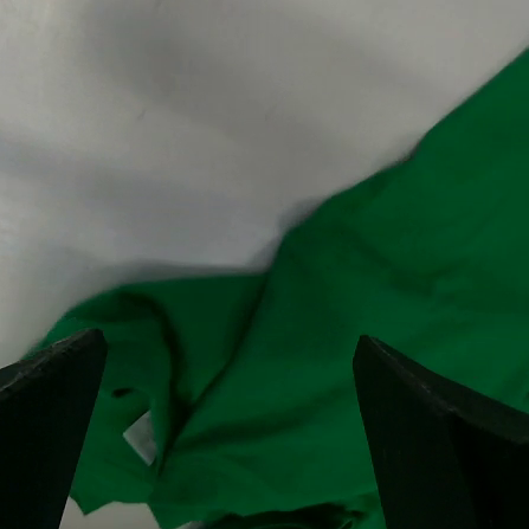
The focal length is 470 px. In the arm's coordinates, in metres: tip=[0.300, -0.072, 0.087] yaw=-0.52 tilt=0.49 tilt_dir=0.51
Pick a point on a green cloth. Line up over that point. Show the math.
Green cloth: pixel (471, 255)
Spot straight below the gripper: (192, 257)
Offset right in the picture ≈ 0.143 m
Offset up in the picture ≈ -0.010 m
Picture right, in the arm's axes = (cos(yaw), sin(yaw)) = (cos(-0.52), sin(-0.52)) = (0.868, -0.497)
Picture up, in the arm's axes = (-sin(yaw), cos(yaw)) = (0.497, 0.868)
Move = offset right × picture right + offset up × picture up = 0.143 × (0.868, -0.497) + (-0.010) × (0.497, 0.868) = (0.119, -0.080) m
Goal = tip + move = (0.300, -0.072) + (0.119, -0.080) = (0.419, -0.152) m
Distance to move = √(0.119² + (-0.080)²) = 0.143 m
Already lined up (within 0.02 m)? 0.143 ≥ 0.02, so no
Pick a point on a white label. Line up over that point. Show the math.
White label: pixel (140, 434)
Spot straight below the gripper: (192, 257)
Offset right in the picture ≈ -0.034 m
Offset up in the picture ≈ -0.092 m
Picture right, in the arm's axes = (cos(yaw), sin(yaw)) = (cos(-0.52), sin(-0.52)) = (0.868, -0.497)
Picture up, in the arm's axes = (-sin(yaw), cos(yaw)) = (0.497, 0.868)
Move = offset right × picture right + offset up × picture up = -0.034 × (0.868, -0.497) + (-0.092) × (0.497, 0.868) = (-0.075, -0.063) m
Goal = tip + move = (0.300, -0.072) + (-0.075, -0.063) = (0.225, -0.135) m
Distance to move = √((-0.075)² + (-0.063)²) = 0.098 m
Already lined up (within 0.02 m)? 0.098 ≥ 0.02, so no
